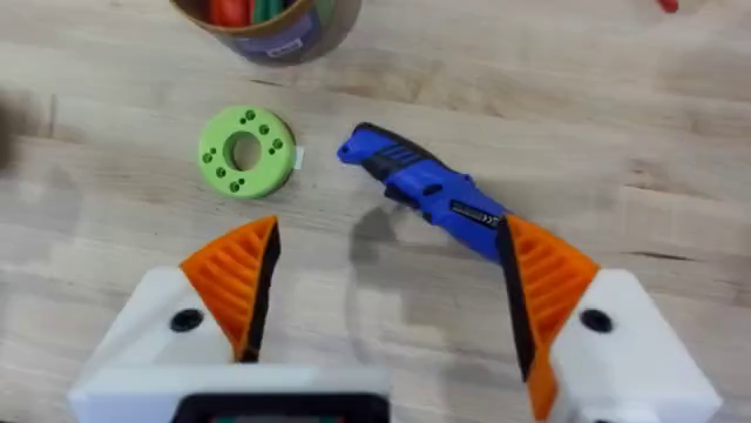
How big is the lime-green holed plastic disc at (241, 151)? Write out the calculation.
Real span ≈ 8.9 cm
Opposite edges: (200, 147), (293, 158)
Span in the image = √((293 − 200)² + (158 − 147)²) = 94 px
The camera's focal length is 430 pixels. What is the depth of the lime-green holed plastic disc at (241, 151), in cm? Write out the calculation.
Depth = focal length × real span / span in the image = 430 × 8.9 / 94 = 40.7 cm
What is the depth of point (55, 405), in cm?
43.2
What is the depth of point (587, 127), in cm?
40.1
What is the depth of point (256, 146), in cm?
41.9
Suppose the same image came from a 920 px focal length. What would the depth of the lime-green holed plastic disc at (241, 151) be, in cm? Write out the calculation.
Depth = focal length × real span / span in the image = 920 × 8.9 / 94 = 87.1 cm
